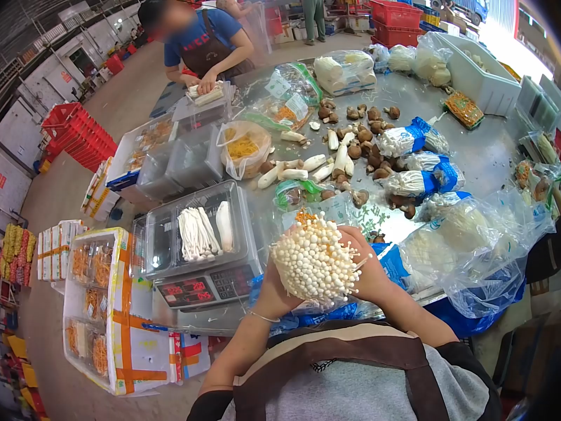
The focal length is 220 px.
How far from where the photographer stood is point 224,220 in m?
0.510

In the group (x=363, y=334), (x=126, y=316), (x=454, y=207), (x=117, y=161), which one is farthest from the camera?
(x=117, y=161)

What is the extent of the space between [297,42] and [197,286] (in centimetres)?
410.3

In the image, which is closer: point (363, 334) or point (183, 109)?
point (363, 334)

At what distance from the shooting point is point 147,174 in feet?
2.415

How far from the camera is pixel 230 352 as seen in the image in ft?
0.990

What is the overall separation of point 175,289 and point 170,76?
1.067 m

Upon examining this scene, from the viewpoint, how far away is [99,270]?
527 mm

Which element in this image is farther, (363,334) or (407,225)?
(407,225)

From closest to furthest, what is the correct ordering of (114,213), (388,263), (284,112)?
(388,263) < (284,112) < (114,213)

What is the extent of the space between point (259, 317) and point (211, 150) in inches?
21.02

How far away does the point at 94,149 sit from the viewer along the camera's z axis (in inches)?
84.65

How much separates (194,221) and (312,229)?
378 millimetres

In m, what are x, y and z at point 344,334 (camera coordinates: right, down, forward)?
(0.081, 0.150, 0.224)

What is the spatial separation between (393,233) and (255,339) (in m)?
0.470

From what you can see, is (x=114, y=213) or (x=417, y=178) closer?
(x=417, y=178)

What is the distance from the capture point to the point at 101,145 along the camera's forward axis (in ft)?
7.544

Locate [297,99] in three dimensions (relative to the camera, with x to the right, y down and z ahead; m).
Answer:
(0.070, -0.416, 0.731)

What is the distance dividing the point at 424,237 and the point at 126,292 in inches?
35.17

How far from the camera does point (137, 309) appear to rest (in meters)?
0.558

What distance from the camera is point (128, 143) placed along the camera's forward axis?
117.3 cm

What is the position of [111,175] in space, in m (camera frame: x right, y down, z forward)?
(-1.096, -0.226, 1.069)

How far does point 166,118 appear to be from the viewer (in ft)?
3.608
